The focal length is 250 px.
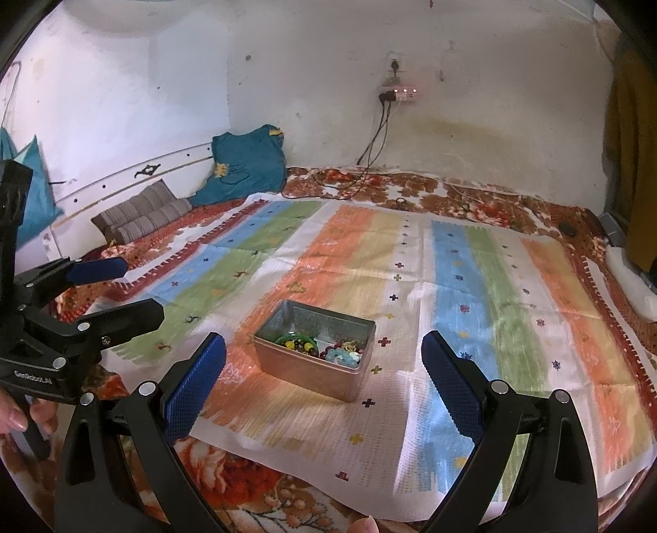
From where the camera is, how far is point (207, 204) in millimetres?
941

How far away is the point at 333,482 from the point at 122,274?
10.70 inches

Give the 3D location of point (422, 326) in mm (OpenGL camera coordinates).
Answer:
(157, -97, -395)

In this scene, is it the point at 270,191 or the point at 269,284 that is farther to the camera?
the point at 270,191

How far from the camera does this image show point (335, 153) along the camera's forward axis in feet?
3.77

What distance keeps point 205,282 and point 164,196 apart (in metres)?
0.64

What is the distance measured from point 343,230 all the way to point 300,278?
0.809ft

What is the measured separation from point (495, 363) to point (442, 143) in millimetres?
964

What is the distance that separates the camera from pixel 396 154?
1044 mm

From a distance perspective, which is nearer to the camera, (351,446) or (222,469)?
(222,469)

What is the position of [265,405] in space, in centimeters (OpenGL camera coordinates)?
(-7.7, -17.0, -27.3)

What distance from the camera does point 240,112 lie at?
3.954ft

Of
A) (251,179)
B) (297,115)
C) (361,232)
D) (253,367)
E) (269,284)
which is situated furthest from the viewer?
(297,115)

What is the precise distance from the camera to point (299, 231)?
699mm

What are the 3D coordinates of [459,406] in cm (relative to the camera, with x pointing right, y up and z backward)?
(4.6, -4.8, -7.0)

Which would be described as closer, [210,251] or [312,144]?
[210,251]

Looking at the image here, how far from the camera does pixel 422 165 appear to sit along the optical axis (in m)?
1.02

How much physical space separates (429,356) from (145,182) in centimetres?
121.8

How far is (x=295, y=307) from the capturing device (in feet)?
1.21

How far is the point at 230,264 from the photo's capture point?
56.5 cm

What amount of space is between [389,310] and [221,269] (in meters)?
0.38

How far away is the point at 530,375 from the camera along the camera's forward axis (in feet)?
0.91

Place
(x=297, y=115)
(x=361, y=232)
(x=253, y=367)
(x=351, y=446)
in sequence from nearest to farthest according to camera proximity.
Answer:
(x=351, y=446)
(x=253, y=367)
(x=361, y=232)
(x=297, y=115)
